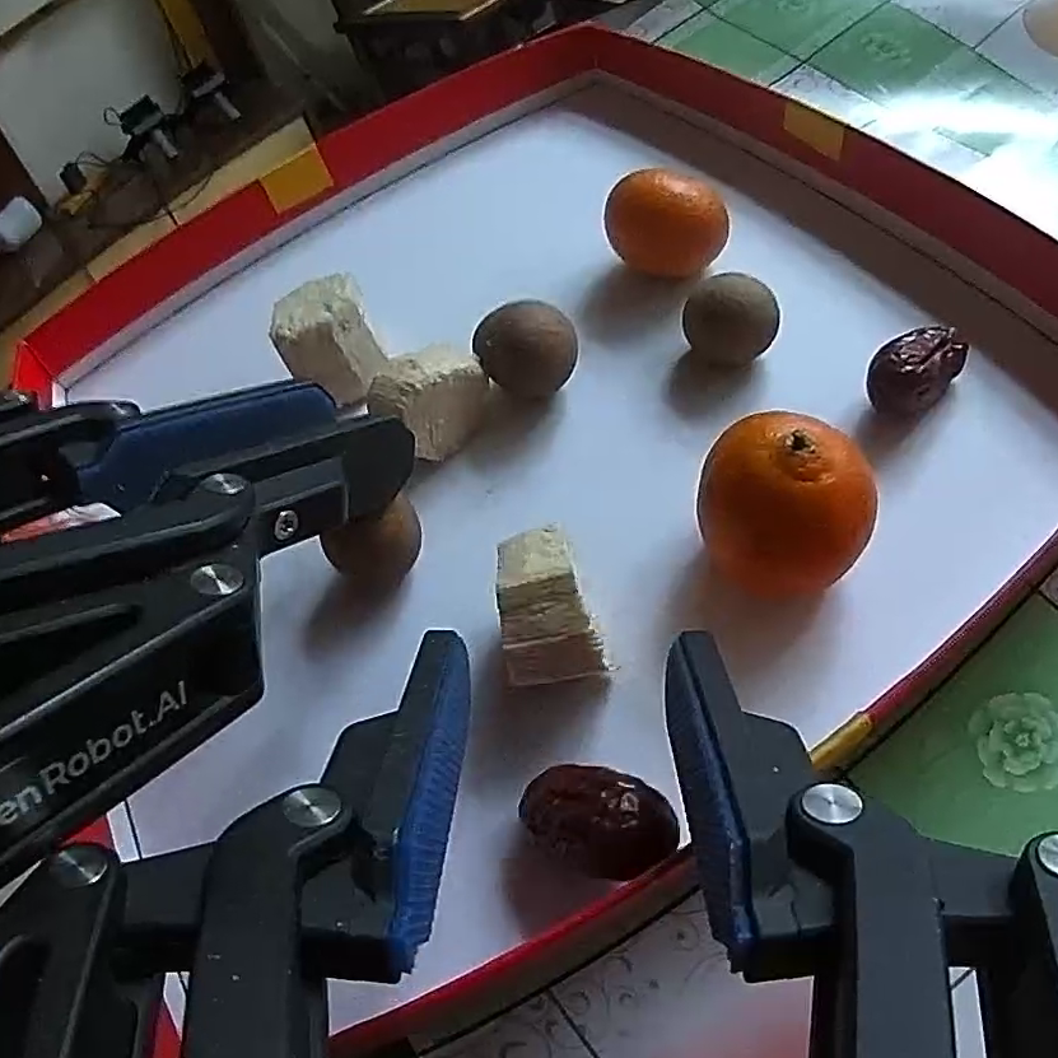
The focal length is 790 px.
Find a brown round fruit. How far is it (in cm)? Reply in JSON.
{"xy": [522, 344], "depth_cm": 18.1}
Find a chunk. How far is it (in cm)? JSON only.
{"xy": [325, 339], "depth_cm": 19.5}
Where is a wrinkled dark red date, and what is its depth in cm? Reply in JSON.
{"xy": [614, 826], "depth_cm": 11.2}
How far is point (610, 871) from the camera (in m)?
0.114
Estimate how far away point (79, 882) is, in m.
0.060
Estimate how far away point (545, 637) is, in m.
0.129
